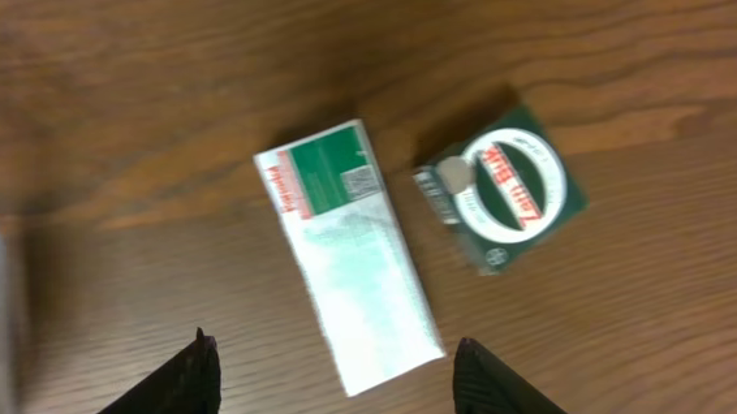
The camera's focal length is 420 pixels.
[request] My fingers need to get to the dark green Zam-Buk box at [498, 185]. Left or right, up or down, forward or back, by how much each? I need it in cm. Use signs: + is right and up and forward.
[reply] 7.8, 0.0, 12.0
